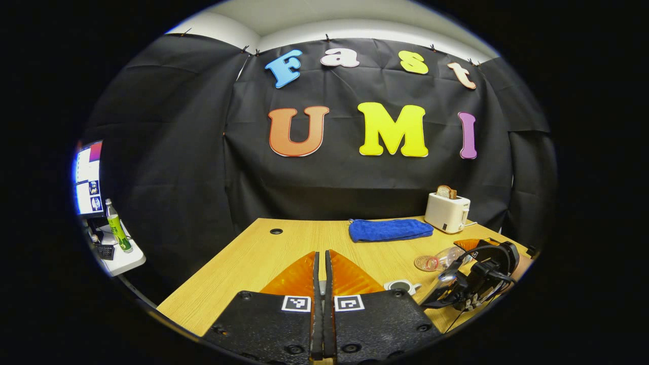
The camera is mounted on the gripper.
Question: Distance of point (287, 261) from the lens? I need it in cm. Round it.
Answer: Around 40 centimetres.

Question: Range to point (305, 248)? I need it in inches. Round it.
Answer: Estimated at 19 inches.

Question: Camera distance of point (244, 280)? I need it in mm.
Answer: Point (244, 280) sits about 287 millimetres away.

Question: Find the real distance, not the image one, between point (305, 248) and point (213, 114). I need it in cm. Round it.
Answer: About 82 centimetres.

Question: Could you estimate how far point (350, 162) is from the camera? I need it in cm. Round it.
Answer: Around 70 centimetres.

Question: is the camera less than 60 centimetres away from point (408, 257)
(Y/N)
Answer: Y.

